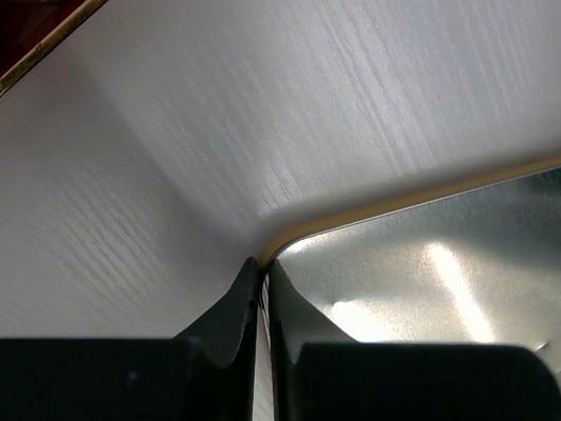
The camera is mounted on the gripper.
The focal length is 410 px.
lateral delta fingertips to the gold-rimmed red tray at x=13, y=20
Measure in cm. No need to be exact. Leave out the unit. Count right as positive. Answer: -6
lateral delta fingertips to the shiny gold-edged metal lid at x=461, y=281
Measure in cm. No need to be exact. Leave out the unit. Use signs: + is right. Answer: 8
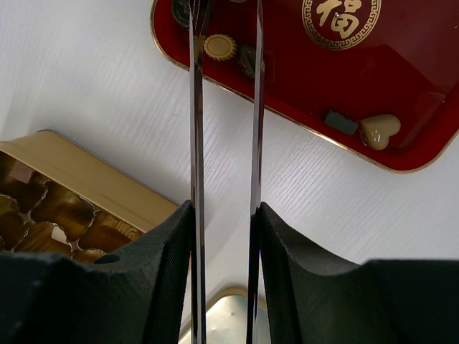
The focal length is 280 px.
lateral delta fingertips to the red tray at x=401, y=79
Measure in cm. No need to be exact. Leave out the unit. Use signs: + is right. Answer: 13
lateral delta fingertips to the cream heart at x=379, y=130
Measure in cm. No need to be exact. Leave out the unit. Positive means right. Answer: 12
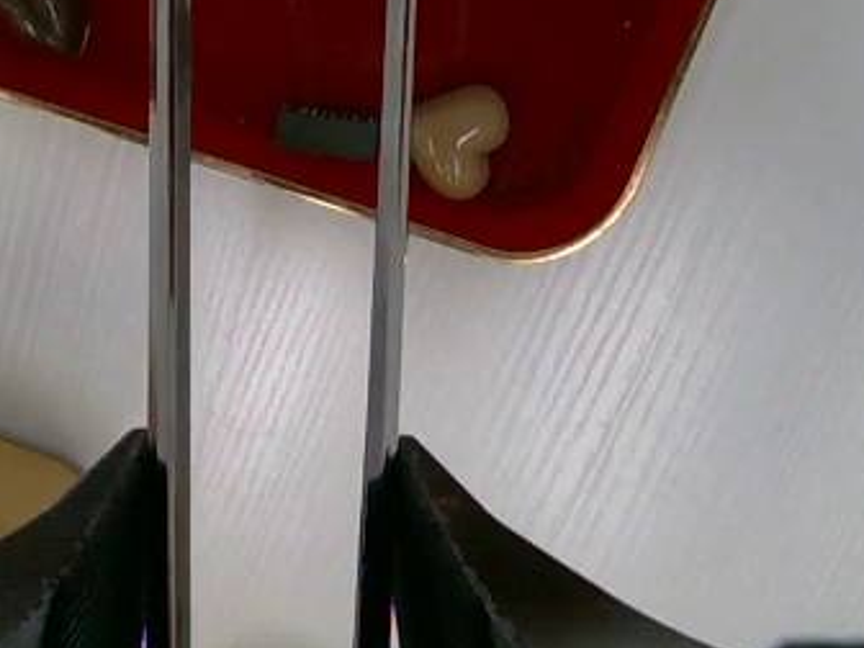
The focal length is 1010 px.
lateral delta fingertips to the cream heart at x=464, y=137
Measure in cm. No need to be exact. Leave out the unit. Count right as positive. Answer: 5
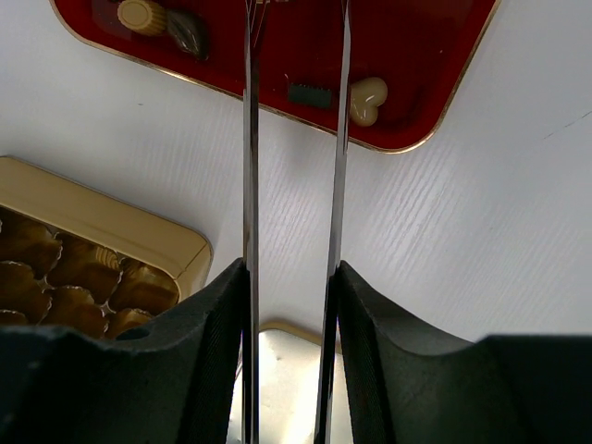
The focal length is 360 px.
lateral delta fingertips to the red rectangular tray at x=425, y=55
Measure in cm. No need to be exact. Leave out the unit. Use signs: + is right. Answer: 8
